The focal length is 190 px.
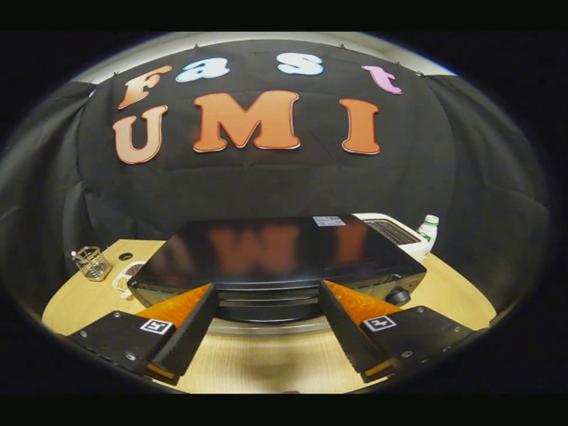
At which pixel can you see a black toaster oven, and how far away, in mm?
(275, 249), 242 mm

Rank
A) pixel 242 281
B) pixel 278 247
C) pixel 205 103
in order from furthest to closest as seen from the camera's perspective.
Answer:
pixel 205 103 > pixel 278 247 > pixel 242 281

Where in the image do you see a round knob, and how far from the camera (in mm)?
(398,296), 188 mm

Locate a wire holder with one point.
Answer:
(92, 264)

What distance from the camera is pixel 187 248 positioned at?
9.26 inches

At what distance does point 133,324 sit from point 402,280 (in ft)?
0.81

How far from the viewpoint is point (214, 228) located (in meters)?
0.30

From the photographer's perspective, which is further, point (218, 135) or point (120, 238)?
point (120, 238)

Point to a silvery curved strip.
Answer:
(269, 326)

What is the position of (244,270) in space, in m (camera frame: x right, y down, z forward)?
(-0.042, 0.070, 0.194)

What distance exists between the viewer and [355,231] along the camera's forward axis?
0.30 m

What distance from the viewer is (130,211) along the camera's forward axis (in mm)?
701

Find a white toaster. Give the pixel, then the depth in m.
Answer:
(393, 231), 0.384 m

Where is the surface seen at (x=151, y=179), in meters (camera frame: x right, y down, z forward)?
(-0.535, -0.164, 0.642)

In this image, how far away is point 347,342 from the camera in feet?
0.27

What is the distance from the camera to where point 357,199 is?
72.4 centimetres

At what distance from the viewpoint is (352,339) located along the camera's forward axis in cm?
7.7

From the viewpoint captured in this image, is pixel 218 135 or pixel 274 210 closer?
pixel 218 135

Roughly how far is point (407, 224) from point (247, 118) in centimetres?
83.7

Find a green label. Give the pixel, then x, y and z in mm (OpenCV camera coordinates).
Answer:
(428,231), at (351, 46, 370)

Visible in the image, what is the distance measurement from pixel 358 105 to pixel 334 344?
81.3cm

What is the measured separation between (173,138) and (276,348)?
2.555ft

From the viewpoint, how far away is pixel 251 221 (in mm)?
338
